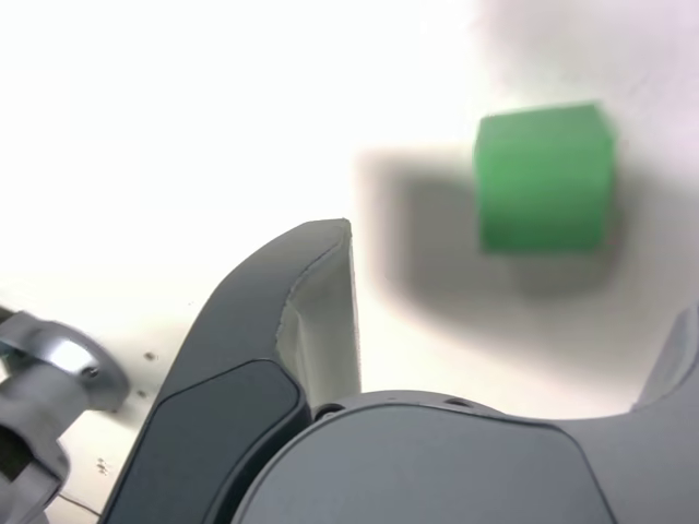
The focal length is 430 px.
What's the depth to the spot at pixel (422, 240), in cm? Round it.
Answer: 21cm
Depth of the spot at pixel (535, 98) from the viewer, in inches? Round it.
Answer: 6in
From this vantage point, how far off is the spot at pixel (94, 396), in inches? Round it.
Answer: 15in
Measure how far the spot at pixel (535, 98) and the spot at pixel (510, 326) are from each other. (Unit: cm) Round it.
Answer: 11cm
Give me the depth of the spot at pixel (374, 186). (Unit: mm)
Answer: 200mm
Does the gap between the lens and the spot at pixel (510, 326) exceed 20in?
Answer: no
